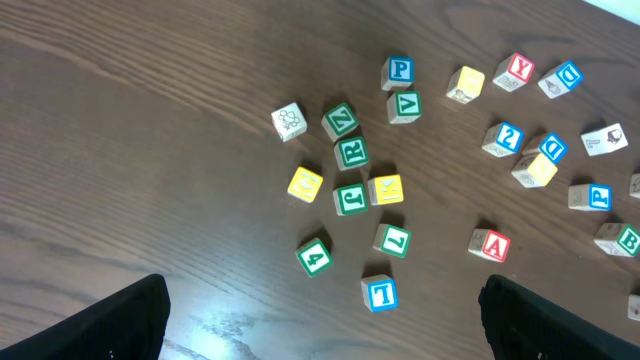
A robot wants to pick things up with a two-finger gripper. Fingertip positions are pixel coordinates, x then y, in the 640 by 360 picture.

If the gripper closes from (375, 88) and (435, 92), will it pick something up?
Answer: No

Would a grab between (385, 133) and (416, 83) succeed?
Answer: No

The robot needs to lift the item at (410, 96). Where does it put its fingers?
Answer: [[370, 116], [430, 106]]

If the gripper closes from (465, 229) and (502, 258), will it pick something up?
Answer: Yes

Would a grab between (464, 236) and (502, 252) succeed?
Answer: Yes

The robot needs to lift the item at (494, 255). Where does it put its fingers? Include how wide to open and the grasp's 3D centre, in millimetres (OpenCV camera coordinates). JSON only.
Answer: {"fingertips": [[457, 227], [509, 260]], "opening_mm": 78, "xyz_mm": [196, 78, 393]}

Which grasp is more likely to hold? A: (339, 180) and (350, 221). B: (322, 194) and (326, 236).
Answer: A

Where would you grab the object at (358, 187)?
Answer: [[344, 179], [354, 220]]

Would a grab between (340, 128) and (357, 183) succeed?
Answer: No

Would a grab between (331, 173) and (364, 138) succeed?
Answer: Yes

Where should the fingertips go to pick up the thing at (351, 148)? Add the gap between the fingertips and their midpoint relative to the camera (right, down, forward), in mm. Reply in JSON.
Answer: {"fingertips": [[327, 161], [370, 150]], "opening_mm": 53, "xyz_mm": [31, -29, 385]}

